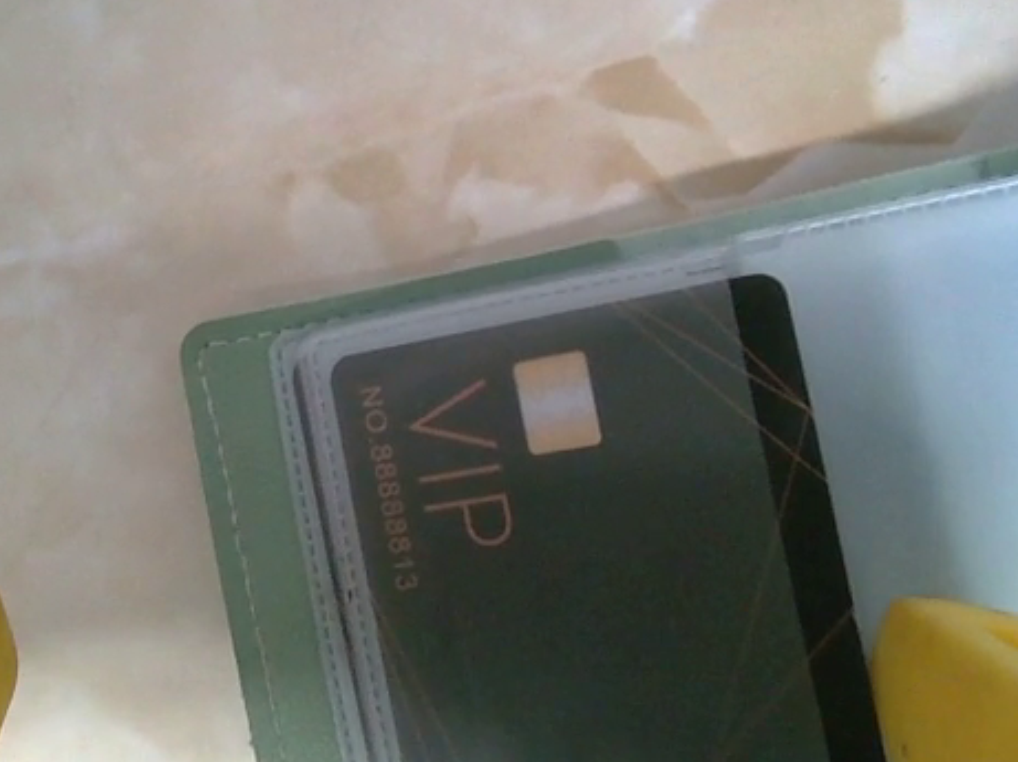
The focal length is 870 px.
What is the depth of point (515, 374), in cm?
10.0
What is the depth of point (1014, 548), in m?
0.099
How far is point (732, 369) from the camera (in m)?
0.098
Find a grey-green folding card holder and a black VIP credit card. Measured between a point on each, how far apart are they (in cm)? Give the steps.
Grey-green folding card holder: pixel (862, 350), depth ~ 9.9 cm
Black VIP credit card: pixel (588, 498), depth ~ 9.9 cm
Gap in the image plane ~ 3.6 cm
Depth gap = 9.9 - 9.9 = 0.0 cm
Total distance = sqrt(gap in the image plane**2 + depth gap**2) = sqrt(3.6**2 + 0.0**2) = 3.6 cm
